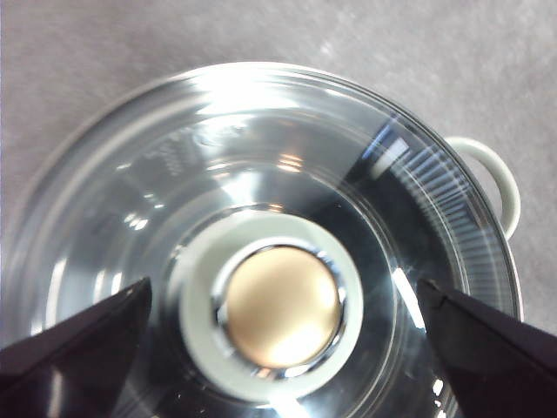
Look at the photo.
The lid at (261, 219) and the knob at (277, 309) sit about 0.040 meters from each other.
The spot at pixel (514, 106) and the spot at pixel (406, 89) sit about 0.110 meters from each other.
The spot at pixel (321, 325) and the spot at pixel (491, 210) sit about 0.133 meters from each other.
